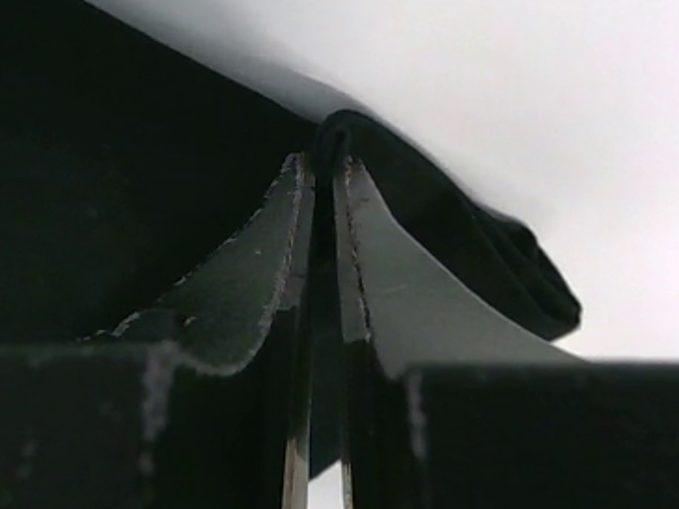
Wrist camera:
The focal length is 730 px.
In this image, the depth of pixel 135,110 is roughly 0.17 m.
In this image, the depth of pixel 249,105 is roughly 0.17 m.
In this image, the depth of pixel 551,263 is roughly 0.22 m.
In this image, the depth of pixel 484,170 is roughly 0.20 m.
In this image, the depth of pixel 670,112 is roughly 0.19 m.
In this image, the depth of pixel 69,194 is roughly 0.17 m.
The camera sees pixel 411,336 at a depth of 0.07 m.
Measured point to point, pixel 670,112 and pixel 411,336 are 0.15 m apart.
